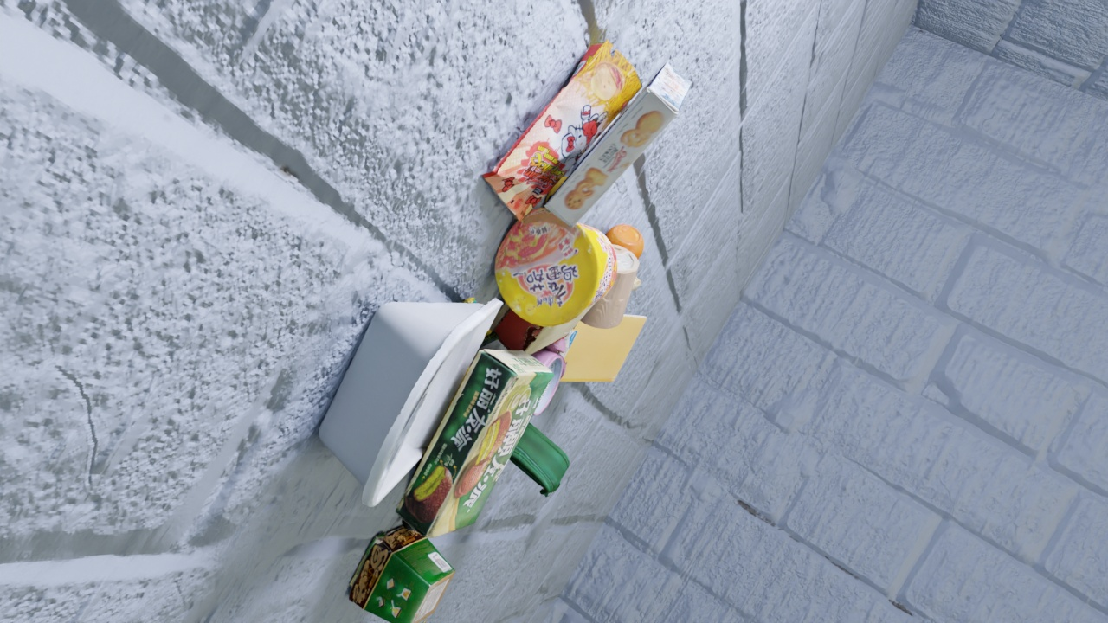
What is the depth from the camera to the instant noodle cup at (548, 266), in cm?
99.8
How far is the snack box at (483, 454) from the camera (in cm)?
100.1
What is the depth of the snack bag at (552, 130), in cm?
89.9
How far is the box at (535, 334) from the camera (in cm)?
111.3
